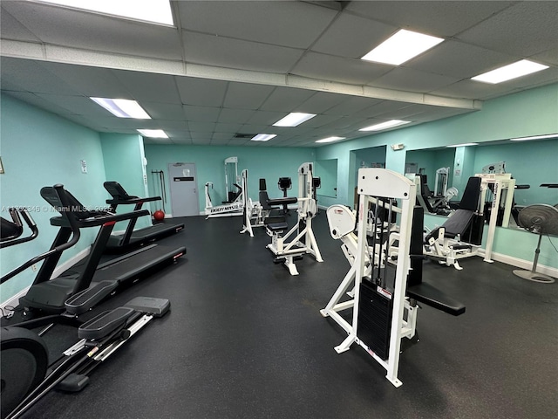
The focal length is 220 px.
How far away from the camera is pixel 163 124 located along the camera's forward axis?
14.9ft

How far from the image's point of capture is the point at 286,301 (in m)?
2.57

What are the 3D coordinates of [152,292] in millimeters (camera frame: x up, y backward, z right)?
(-1062, -2775, -1618)

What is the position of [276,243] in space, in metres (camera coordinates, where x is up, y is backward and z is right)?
(-0.61, -3.84, -0.04)

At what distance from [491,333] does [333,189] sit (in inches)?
296

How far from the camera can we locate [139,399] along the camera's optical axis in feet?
4.76

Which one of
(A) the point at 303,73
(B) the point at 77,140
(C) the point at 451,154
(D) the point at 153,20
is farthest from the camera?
(C) the point at 451,154

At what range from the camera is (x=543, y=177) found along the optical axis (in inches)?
168

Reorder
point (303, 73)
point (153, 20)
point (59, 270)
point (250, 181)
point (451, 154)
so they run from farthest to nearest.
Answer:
1. point (250, 181)
2. point (451, 154)
3. point (59, 270)
4. point (303, 73)
5. point (153, 20)

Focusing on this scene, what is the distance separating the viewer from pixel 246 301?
2580mm

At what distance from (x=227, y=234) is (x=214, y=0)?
183 inches

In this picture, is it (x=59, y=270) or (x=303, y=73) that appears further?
(x=59, y=270)

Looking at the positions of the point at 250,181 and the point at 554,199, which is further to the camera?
the point at 250,181

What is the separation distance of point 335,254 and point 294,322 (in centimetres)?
214

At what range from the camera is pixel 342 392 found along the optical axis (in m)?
1.48

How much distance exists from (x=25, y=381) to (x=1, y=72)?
2.71 meters

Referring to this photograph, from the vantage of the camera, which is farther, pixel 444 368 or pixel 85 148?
pixel 85 148

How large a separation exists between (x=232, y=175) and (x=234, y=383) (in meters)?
7.32

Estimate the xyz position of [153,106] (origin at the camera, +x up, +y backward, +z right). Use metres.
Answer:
(1.59, -3.34, -1.94)

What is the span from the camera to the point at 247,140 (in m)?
6.86

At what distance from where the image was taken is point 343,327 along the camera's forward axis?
81.8 inches

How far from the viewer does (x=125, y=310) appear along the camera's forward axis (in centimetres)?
200

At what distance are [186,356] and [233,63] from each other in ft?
9.33
